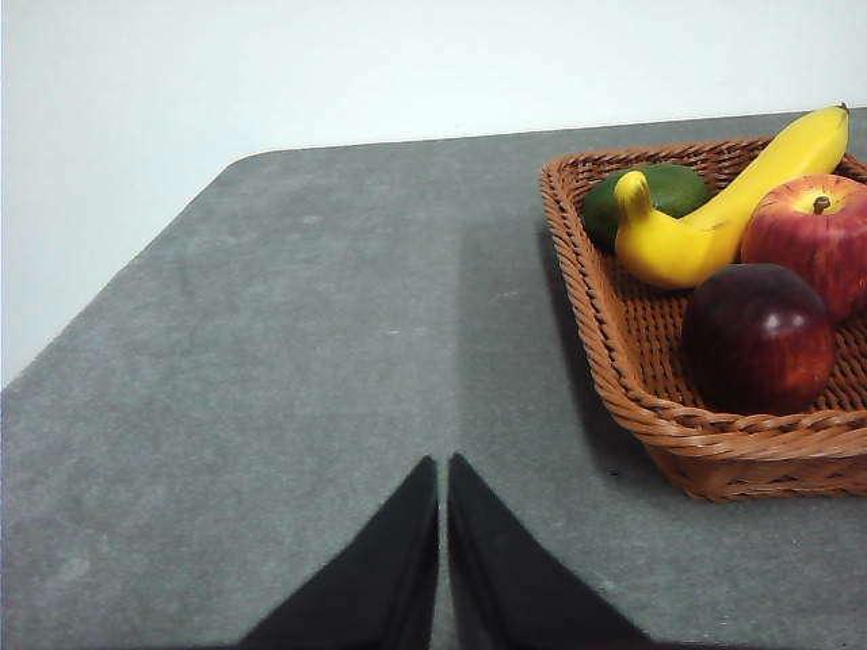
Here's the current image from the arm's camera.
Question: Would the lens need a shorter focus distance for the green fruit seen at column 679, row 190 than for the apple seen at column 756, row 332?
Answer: no

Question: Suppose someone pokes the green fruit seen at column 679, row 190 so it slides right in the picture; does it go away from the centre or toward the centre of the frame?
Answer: away from the centre

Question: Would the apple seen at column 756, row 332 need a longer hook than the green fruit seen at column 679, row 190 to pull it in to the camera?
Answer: no

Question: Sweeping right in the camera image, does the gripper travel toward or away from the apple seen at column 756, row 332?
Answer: toward

